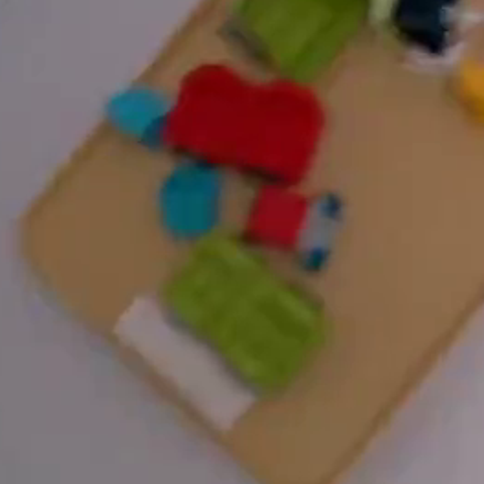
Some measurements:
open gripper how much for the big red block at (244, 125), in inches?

about 2.1 in

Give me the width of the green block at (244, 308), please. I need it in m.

about 0.057 m

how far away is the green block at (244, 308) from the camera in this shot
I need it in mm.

about 414 mm

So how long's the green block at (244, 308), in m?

about 0.094 m

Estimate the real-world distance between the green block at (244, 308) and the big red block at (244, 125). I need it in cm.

about 11.2 cm

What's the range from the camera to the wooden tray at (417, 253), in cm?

about 42.4 cm

